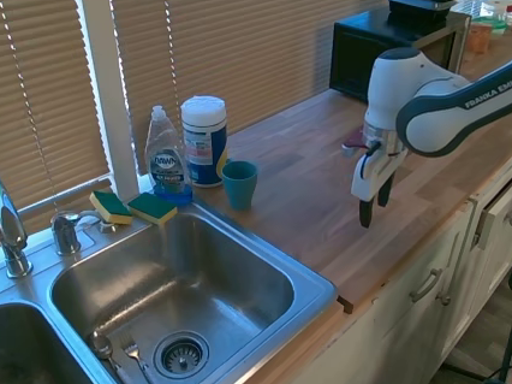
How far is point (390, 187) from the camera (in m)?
0.998
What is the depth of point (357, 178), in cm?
86.7
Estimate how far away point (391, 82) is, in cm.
81.0
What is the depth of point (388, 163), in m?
0.913
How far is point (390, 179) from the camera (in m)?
0.990
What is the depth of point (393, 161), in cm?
93.5
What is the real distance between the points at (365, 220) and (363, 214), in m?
0.015
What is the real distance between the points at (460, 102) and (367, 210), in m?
0.311
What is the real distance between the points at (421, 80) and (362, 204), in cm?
26.3
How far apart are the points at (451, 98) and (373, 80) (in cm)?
16.2
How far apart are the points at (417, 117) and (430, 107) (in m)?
0.023
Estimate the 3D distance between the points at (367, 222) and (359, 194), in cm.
10.9
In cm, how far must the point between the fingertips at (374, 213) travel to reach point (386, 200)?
4.2
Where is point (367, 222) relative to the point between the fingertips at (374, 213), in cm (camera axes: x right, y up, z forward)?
-2.6, -1.1, -4.4
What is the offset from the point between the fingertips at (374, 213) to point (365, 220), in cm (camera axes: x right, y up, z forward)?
-2.8, -0.9, -4.4
